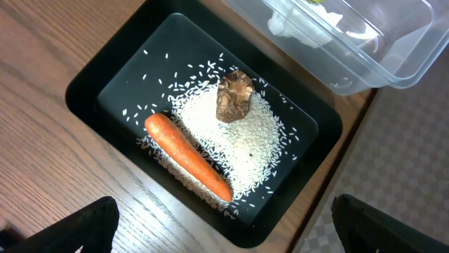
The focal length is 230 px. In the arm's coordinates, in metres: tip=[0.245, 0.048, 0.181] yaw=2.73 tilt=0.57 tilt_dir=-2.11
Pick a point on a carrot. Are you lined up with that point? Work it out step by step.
Carrot: at (164, 132)
Going straight down, the gripper lands at: (213, 171)
Error right in the picture ≈ -0.055 m
Error up in the picture ≈ 0.044 m
Picture right, in the arm's axes = (cos(yaw), sin(yaw)) = (cos(2.73), sin(2.73)) = (-0.916, 0.400)
Picture up, in the arm's axes = (-sin(yaw), cos(yaw)) = (-0.400, -0.916)
Move = error right · picture right + error up · picture up = -0.055 · (-0.916, 0.400) + 0.044 · (-0.400, -0.916) = (0.033, -0.062) m
New position = tip + move = (0.245, 0.048) + (0.033, -0.062) = (0.278, -0.014) m
Length of the move = √(0.033² + (-0.062)²) = 0.070 m
Lined up (within 0.02 m)? 0.070 ≥ 0.02, so no
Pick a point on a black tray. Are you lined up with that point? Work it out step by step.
Black tray: at (108, 88)
Going straight down, the gripper lands at: (213, 171)
Error right in the picture ≈ -0.132 m
Error up in the picture ≈ 0.100 m
Picture right, in the arm's axes = (cos(yaw), sin(yaw)) = (cos(2.73), sin(2.73)) = (-0.916, 0.400)
Picture up, in the arm's axes = (-sin(yaw), cos(yaw)) = (-0.400, -0.916)
Move = error right · picture right + error up · picture up = -0.132 · (-0.916, 0.400) + 0.100 · (-0.400, -0.916) = (0.081, -0.144) m
New position = tip + move = (0.245, 0.048) + (0.081, -0.144) = (0.326, -0.096) m
Length of the move = √(0.081² + (-0.144)²) = 0.165 m
Lined up (within 0.02 m)? 0.165 ≥ 0.02, so no
